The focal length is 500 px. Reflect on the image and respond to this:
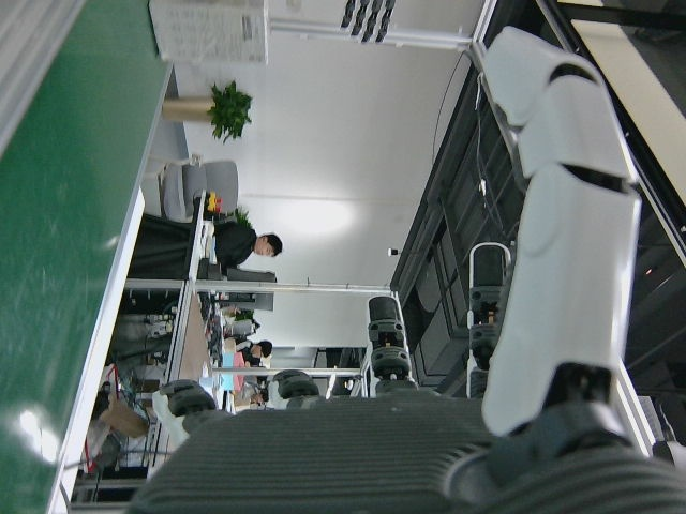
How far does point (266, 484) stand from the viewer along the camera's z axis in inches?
3.17

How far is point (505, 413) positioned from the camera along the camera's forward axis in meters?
0.085

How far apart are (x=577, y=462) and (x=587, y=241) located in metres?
0.036

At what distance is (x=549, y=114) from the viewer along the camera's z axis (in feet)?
0.328

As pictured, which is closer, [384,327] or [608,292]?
[608,292]

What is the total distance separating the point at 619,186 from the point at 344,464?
6.9cm

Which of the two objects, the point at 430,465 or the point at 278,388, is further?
the point at 278,388

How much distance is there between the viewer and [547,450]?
73 mm

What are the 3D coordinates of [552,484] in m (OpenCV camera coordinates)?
(0.029, 0.031, 0.069)

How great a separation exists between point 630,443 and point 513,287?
0.103 ft

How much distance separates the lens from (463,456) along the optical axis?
84 mm

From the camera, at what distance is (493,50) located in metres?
0.130

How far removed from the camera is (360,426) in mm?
94

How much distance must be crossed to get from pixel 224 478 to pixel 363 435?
0.026 m

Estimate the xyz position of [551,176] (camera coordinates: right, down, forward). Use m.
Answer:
(0.038, -0.016, 0.092)

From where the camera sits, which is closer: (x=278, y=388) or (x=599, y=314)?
(x=599, y=314)

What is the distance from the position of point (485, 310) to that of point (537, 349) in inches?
5.82

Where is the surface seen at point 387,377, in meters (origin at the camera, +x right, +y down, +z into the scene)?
(0.018, 0.050, 0.212)

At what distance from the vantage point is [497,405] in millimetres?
86

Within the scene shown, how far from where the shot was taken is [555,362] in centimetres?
7.9
